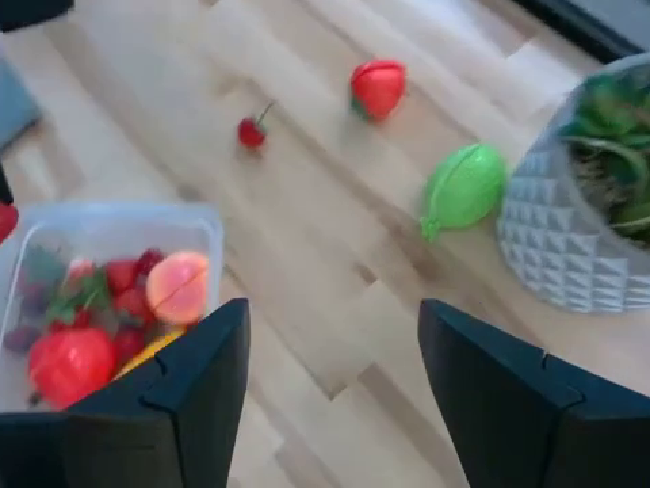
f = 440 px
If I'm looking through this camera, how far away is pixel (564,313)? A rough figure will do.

I'd estimate 0.33 meters.

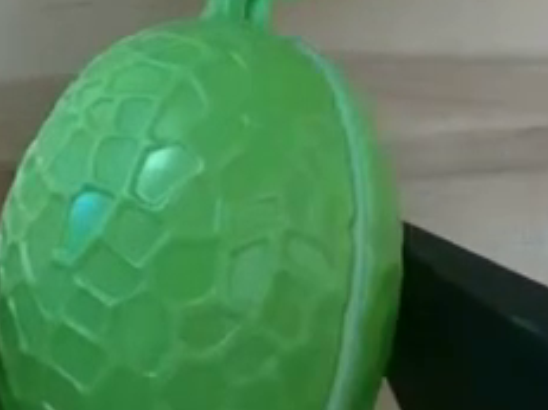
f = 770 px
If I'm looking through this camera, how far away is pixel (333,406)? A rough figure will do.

I'd estimate 0.09 meters.

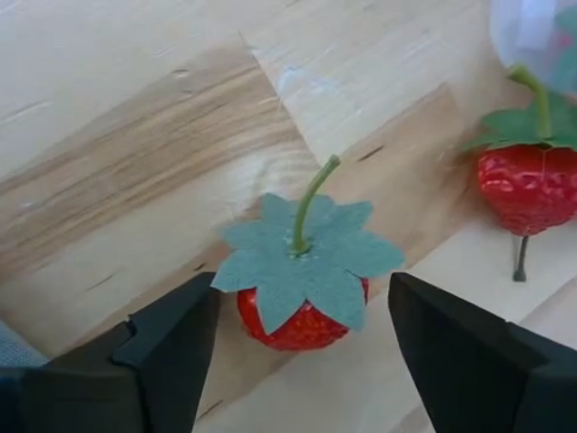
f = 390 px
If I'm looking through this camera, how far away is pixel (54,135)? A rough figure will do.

I'd estimate 0.09 meters.

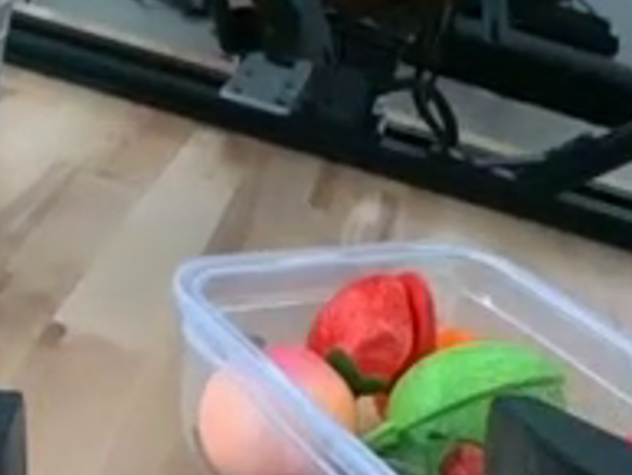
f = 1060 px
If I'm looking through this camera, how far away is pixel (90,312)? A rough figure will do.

I'd estimate 0.37 meters.

